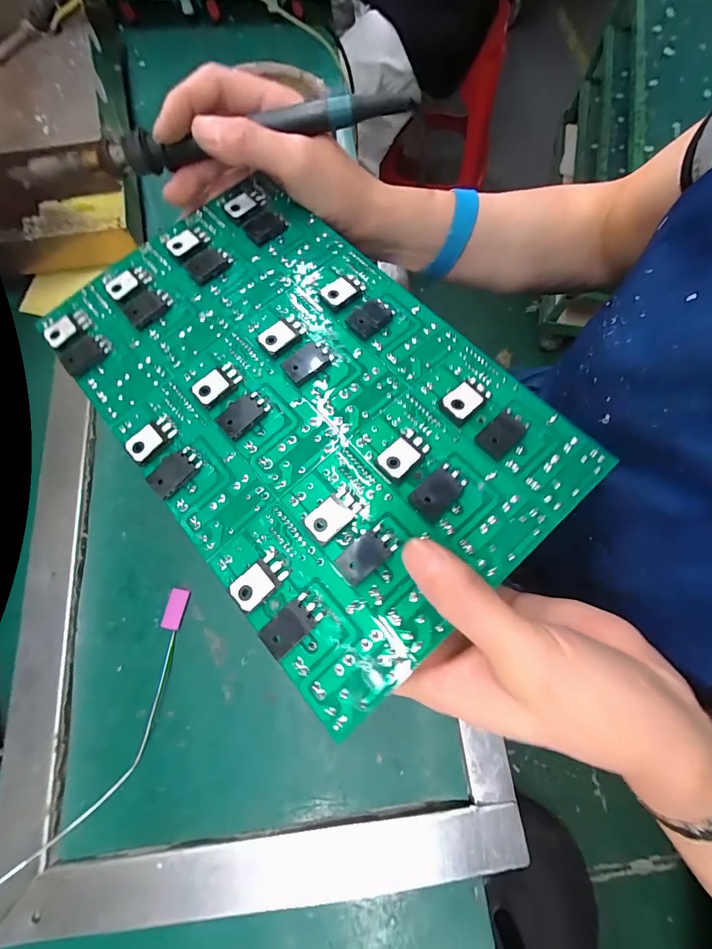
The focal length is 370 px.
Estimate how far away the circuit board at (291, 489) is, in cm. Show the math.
Edges: (93, 280), (449, 635)
True size parallel to the image plane ~ 26.7 cm
Apparent size = sqrt((449 - 93)**2 + (635 - 280)**2) = 503 px
Depth = focal length * true size / apparent size = 370 * 26.7 / 503 = 19.6 cm
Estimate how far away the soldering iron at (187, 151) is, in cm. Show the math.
Edges: (10, 177), (416, 104)
True size parallel to the image plane ~ 24.0 cm
Apparent size = sqrt((416 - 10)**2 + (177 - 104)**2) = 413 px
Depth = focal length * true size / apparent size = 370 * 24.0 / 413 = 21.5 cm
